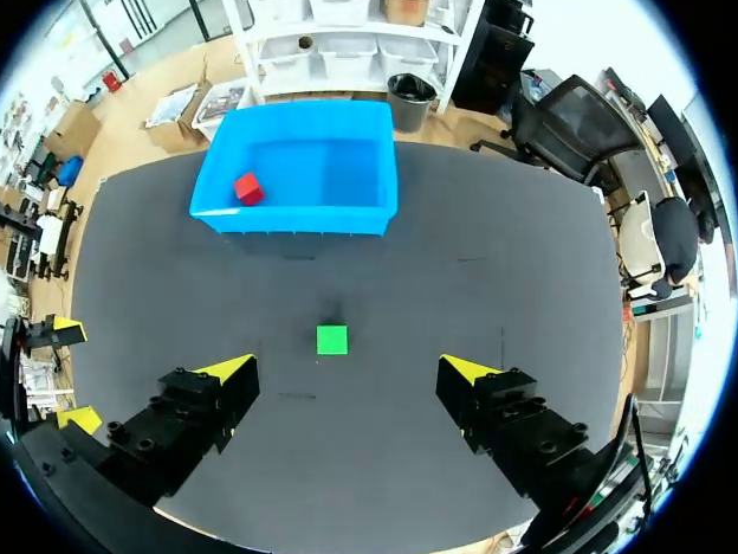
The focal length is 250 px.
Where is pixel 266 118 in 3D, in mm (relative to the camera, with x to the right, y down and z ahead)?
(-136, -213, 268)

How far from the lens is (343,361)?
0.264 meters

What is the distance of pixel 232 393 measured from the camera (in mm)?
70

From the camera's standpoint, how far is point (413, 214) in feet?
1.002

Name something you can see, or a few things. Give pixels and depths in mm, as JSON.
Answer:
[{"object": "red cube", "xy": [248, 186], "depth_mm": 267}]

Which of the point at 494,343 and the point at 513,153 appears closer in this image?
the point at 494,343

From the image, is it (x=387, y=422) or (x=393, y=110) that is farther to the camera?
(x=393, y=110)

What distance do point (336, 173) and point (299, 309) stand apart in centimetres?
18.1

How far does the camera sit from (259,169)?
0.303 meters

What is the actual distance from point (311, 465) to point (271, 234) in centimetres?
29.0

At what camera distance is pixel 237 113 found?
0.812ft

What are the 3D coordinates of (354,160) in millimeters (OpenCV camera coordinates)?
(-19, -158, 315)

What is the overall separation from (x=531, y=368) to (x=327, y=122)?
0.436 metres

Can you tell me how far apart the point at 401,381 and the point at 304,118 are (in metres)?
0.351

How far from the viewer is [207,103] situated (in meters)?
1.007

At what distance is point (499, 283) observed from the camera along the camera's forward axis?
0.970 ft

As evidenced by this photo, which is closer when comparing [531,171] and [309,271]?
[309,271]

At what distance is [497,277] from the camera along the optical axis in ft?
0.975
